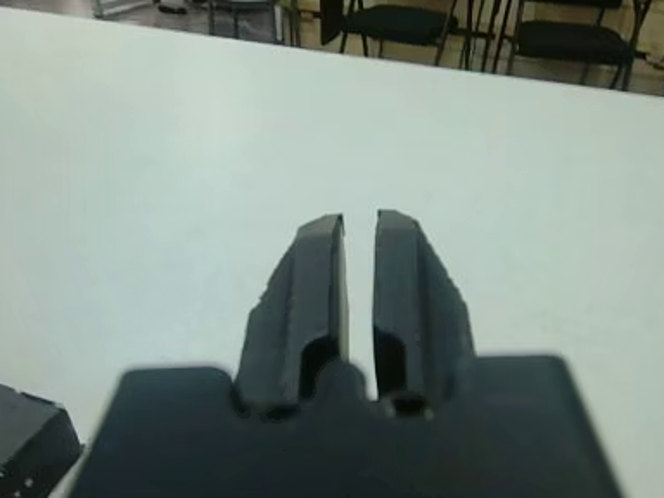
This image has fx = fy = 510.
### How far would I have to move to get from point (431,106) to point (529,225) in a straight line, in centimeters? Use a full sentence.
The actual distance between point (431,106) and point (529,225) is close to 21.6 cm.

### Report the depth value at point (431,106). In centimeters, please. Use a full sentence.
Measured from the camera, point (431,106) is 49.5 cm away.

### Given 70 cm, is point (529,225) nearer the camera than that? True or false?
true

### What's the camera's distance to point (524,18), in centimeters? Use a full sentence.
The distance from the camera to point (524,18) is 237.8 cm.

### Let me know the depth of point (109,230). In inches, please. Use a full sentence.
The camera sees point (109,230) at a depth of 12.1 in.

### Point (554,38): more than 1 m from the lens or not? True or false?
true

